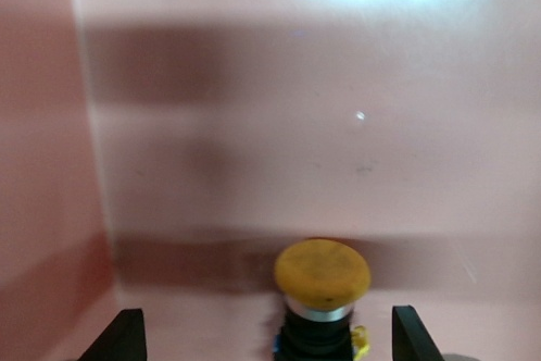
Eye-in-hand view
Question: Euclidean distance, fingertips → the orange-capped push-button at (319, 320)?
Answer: 20 mm

